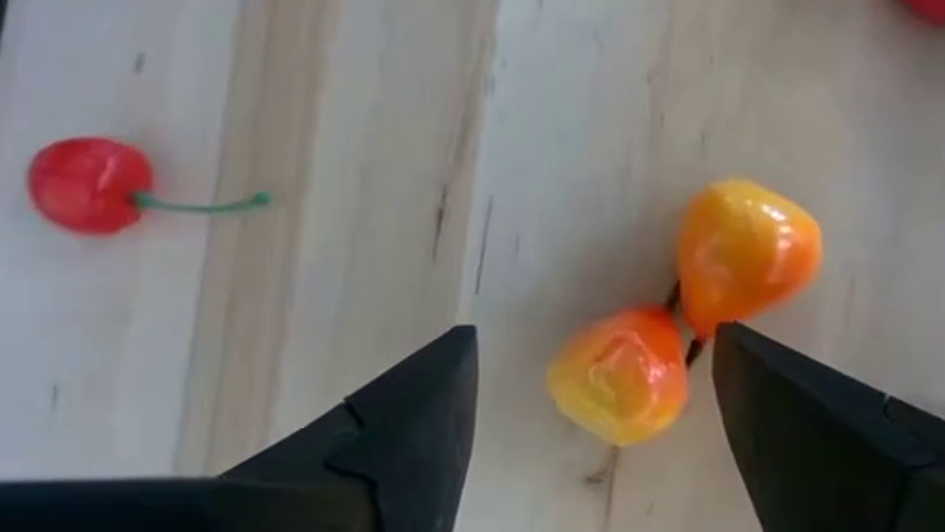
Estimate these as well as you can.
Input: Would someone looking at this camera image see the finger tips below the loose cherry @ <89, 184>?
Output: yes
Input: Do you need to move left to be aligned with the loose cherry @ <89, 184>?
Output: yes
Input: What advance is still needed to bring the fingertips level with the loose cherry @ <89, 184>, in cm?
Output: 4.7
